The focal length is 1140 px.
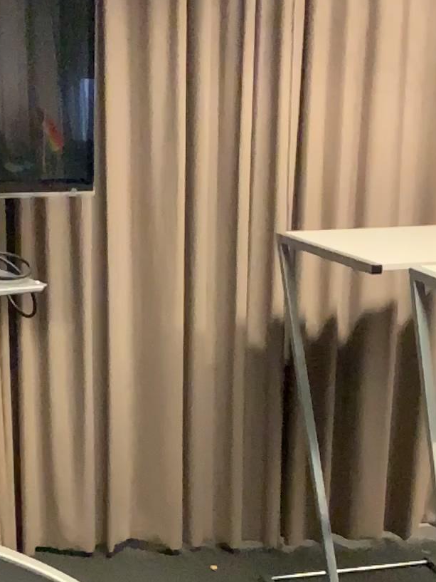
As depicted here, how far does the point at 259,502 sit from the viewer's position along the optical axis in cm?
381

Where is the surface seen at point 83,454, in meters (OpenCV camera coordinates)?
(-0.43, 0.53, 3.63)

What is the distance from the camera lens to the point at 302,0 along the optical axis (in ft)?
11.4

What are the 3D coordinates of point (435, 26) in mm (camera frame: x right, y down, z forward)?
(647, -782, 3590)

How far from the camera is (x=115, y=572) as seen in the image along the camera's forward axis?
355cm

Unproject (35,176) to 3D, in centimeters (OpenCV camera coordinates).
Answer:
(-49, -31, 309)

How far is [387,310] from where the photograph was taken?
3.71 metres

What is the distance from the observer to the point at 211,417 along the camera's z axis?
12.2 feet

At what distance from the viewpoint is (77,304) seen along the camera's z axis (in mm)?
3544

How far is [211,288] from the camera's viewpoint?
364 cm

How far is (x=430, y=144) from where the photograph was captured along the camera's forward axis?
3.65m

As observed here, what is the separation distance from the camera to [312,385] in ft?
12.1
